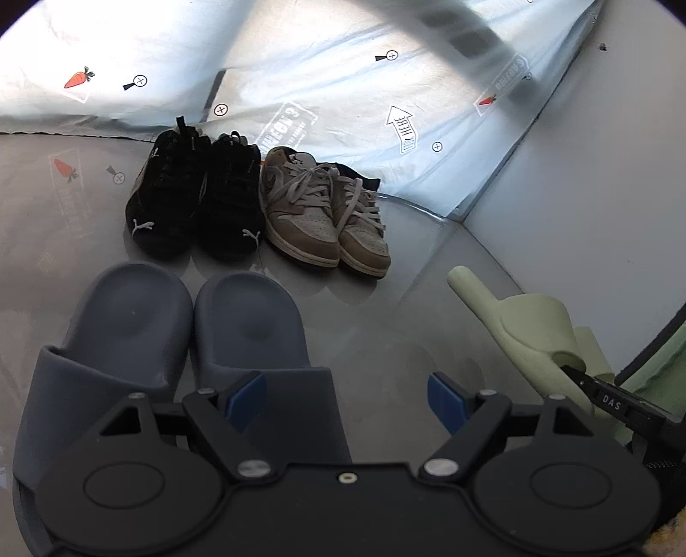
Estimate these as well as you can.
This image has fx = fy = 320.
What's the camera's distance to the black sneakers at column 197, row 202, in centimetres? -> ~32.4 cm
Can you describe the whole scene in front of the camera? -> Several pairs of footwear sit on a shiny grey surface, with dark slides in front and black and tan sneakers behind them. A silvery sheet with printed symbols rises at the back, and pale green footwear is at the right beside a plain light wall. Part of a dark gripper with blue pads fills the bottom of the view.
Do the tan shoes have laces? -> Yes, the tan shoes have light-coloured laces.
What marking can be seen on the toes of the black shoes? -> Each black shoe has a small white leaping-cat logo near its toe.
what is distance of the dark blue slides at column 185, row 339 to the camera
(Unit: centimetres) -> ~21.2 cm
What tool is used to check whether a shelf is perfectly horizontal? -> A spirit level
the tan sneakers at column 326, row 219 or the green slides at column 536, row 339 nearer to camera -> The green slides
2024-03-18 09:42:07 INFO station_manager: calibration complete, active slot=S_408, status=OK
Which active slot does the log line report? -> S_408
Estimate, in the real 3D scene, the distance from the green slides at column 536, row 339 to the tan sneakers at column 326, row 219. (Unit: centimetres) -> ~29.2 cm
